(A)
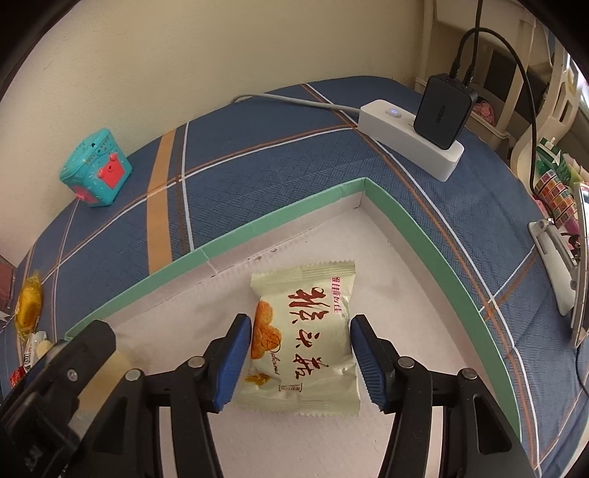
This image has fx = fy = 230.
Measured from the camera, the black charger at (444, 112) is 13.2 centimetres away.
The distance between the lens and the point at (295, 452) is 9.9 centimetres.
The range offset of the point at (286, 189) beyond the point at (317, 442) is 8.1 centimetres.
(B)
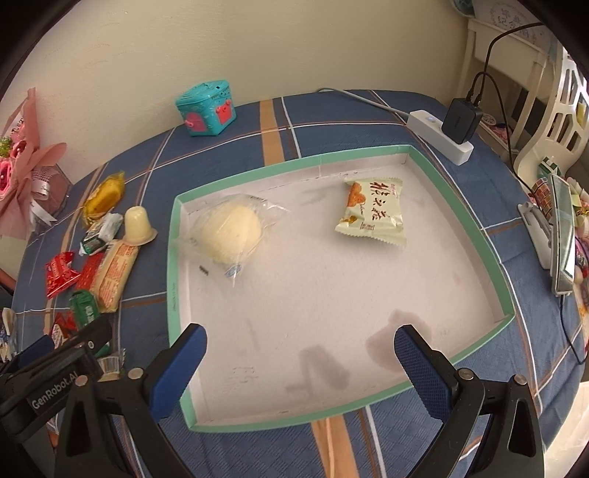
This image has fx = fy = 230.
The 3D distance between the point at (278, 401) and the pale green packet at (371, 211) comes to 18.3 centimetres.
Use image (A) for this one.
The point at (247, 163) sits 20.2 centimetres from the camera.
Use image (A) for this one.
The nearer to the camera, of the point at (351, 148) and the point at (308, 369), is the point at (308, 369).
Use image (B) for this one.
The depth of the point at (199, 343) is 9.4 centimetres.
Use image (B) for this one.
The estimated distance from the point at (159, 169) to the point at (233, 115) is 16.4 centimetres.
